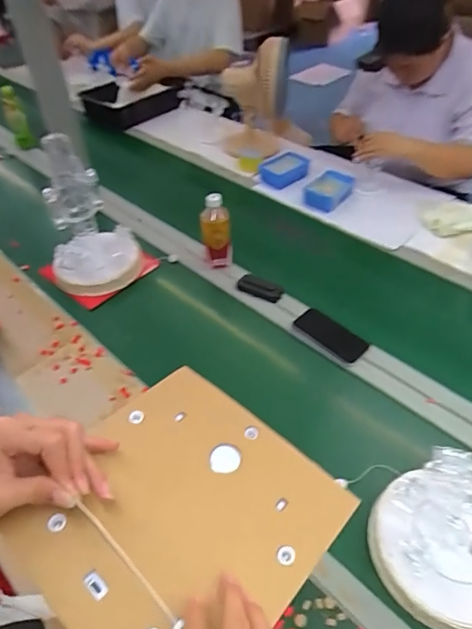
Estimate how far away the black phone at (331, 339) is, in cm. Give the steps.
Edge pixels: (300, 315), (361, 356)
Actual size across the line of sight ≈ 15.2 cm
Size in pixels = √((361 − 300)² + (356 − 315)²) = 73 px
Focal length ≈ 440 px
Depth = focal length × actual size ÷ size in pixels = 440 × 15.2 ÷ 73 = 91.6 cm
